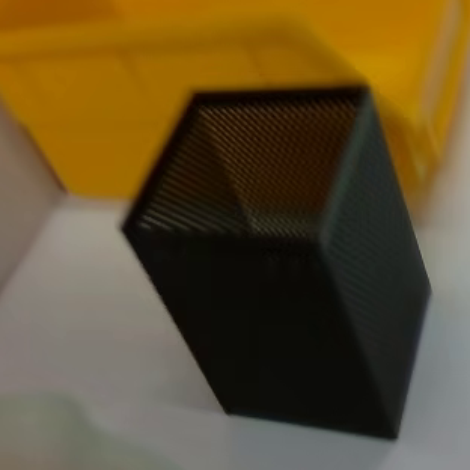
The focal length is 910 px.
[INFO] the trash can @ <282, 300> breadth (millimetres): 99
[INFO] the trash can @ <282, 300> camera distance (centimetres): 30.0
